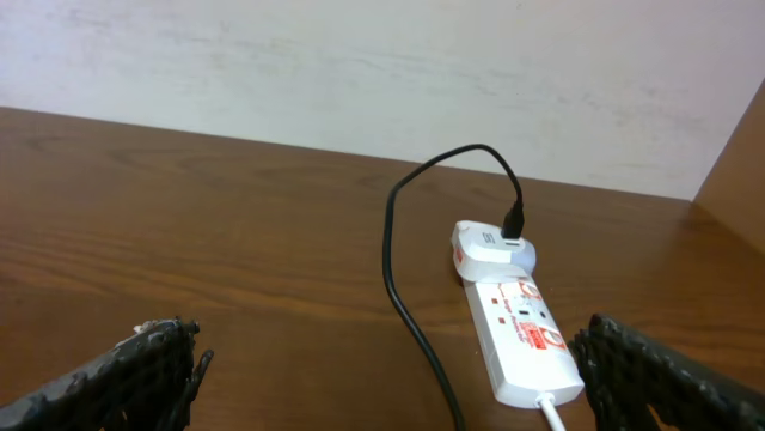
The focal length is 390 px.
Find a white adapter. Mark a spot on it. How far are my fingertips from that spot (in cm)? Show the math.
Where the fingertips would meet: at (378, 356), depth ≈ 9.5 cm
White adapter: at (534, 377), depth ≈ 26.2 cm
Forward = object depth - fingertip depth = 26.2 - 9.5 = 16.7 cm
Right of the fingertips ≈ 10.6 cm
Down from the fingertips ≈ 7.7 cm
Total distance = √(forward² + right² + down²) = √(16.7² + 10.6² + 7.7²) = 21.2 cm
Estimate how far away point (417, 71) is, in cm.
55.6
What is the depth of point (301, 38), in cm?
53.4
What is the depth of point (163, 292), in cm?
31.7
